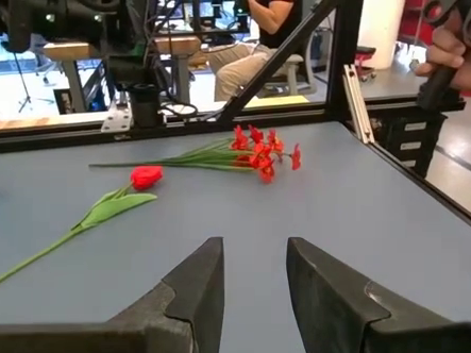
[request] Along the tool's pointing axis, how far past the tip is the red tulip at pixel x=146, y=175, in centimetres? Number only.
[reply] 34.4
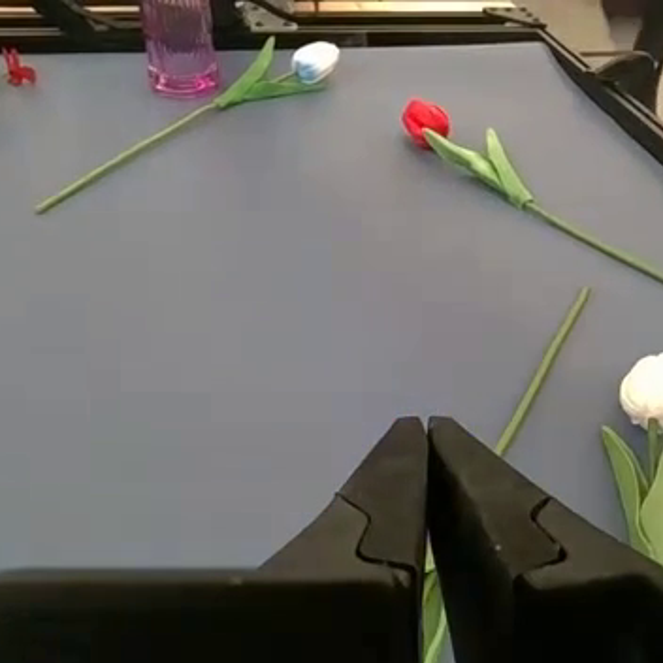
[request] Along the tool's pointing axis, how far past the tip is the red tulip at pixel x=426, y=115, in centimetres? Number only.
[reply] 44.1
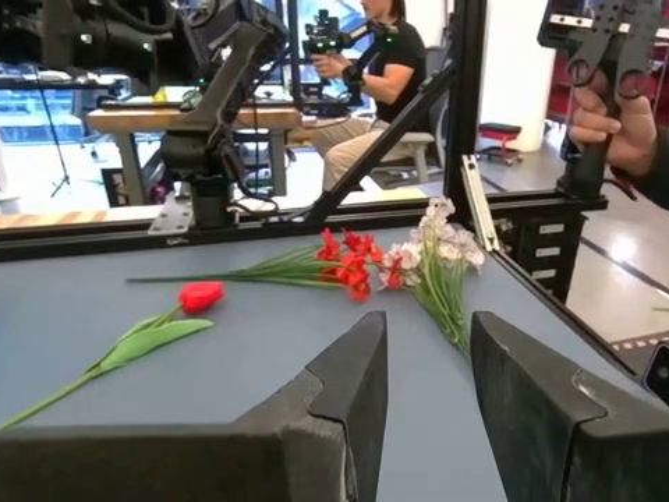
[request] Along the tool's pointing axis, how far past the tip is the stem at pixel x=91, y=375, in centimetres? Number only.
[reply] 21.8
